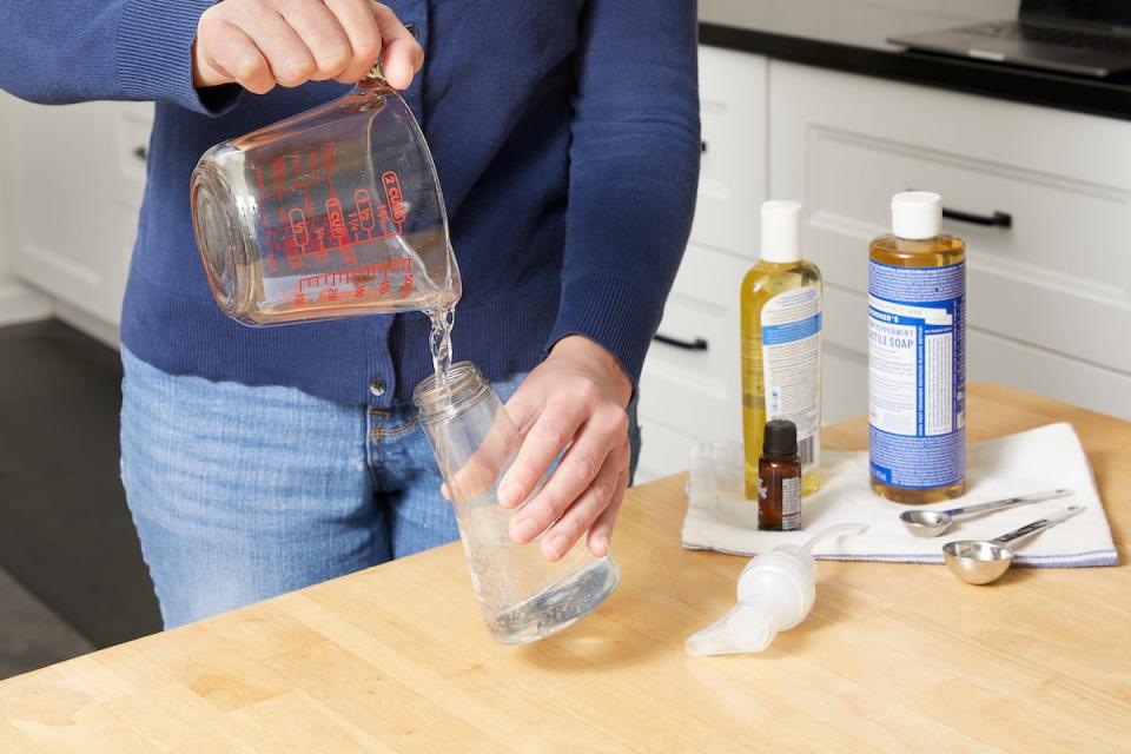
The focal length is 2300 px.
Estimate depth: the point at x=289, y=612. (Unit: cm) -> about 128.0 centimeters
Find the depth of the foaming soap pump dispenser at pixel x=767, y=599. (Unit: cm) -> about 124.0 centimeters
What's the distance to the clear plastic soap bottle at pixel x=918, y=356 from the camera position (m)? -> about 1.356 meters
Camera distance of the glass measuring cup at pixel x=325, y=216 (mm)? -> about 1236 millimeters
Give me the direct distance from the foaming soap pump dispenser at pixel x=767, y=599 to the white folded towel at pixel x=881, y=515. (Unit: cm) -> about 15.8 centimeters
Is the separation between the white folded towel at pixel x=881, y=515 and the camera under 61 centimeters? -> no
